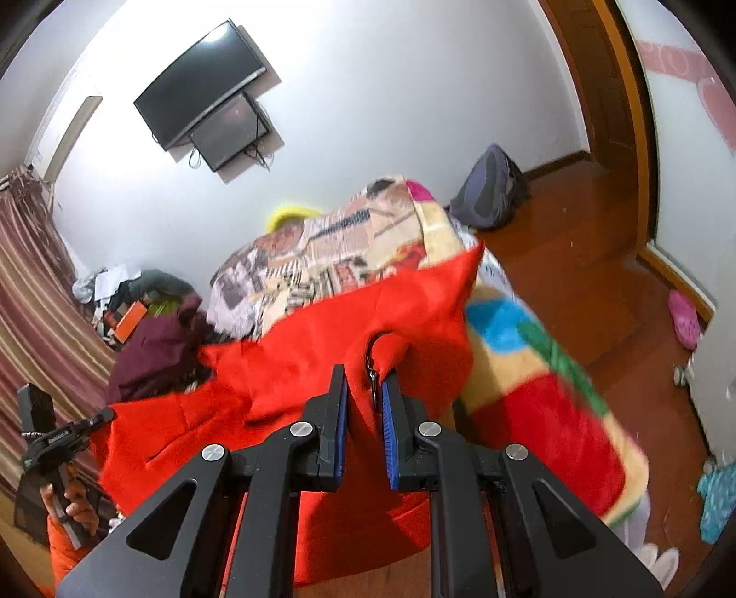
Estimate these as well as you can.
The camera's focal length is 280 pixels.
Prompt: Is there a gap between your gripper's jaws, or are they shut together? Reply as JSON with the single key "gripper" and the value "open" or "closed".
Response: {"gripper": "open"}

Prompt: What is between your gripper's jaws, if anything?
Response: Part of a red garment

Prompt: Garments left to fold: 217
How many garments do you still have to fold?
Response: I still have 217 garments to fold.

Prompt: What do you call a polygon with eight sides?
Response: An octagon

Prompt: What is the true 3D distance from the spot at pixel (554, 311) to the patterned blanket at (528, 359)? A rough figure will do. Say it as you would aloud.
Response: eighty centimetres

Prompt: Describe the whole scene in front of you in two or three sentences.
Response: This is a bedroom with a bed covered in colourful patterned bedding, and a red garment is spread out in the foreground. A flat screen hangs on the pale wall, with a striped curtain and a pile of clothes to the left. On the right, a dark backpack sits on a reddish-brown floor near a doorway.

